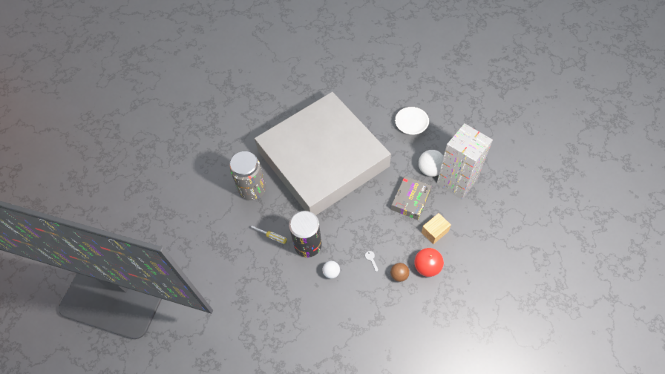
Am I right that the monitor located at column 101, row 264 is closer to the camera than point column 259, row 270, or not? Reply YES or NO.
YES

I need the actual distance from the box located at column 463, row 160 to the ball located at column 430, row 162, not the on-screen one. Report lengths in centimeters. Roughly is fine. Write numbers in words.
twelve centimetres

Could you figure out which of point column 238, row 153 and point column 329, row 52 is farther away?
point column 329, row 52

